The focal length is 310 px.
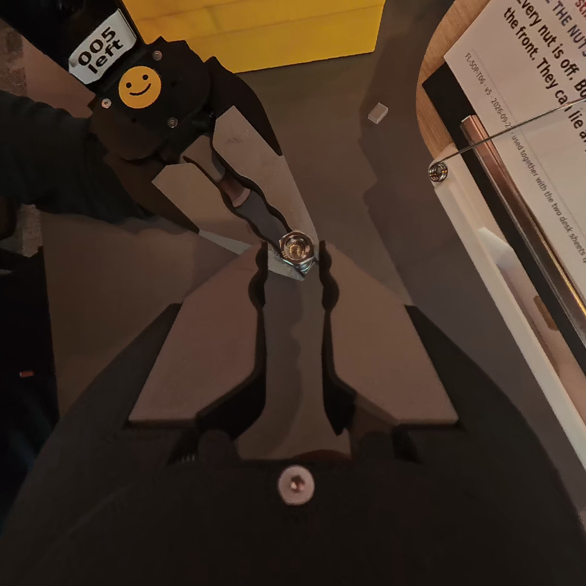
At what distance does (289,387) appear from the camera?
27.2 cm

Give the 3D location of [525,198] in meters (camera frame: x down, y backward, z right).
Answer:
(-0.050, -0.154, 0.119)

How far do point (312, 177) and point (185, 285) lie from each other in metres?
0.16

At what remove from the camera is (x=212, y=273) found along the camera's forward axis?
29.2 centimetres

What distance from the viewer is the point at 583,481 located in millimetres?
230

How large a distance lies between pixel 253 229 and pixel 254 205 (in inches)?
5.21

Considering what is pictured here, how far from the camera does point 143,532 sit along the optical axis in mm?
47

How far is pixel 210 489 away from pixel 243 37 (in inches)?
12.98

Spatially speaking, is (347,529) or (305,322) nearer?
(347,529)

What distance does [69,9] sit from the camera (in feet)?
0.39

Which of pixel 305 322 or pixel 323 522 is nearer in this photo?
pixel 323 522

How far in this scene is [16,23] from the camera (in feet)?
0.36

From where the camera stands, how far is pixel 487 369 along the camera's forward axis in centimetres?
24.6

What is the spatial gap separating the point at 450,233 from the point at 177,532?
27.3 centimetres

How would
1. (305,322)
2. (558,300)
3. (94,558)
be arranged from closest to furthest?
(94,558), (558,300), (305,322)

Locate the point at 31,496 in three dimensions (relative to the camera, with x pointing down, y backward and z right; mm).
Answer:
(33, -54, -44)

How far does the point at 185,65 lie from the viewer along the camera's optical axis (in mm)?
167

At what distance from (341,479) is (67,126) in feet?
1.12

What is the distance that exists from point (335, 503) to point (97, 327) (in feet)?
1.07

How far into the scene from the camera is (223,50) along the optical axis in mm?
270

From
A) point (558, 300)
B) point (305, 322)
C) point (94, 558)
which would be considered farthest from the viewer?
point (305, 322)

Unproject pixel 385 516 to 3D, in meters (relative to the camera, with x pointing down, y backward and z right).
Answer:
(0.033, -0.049, 0.014)

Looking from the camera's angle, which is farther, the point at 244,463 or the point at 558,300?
the point at 558,300
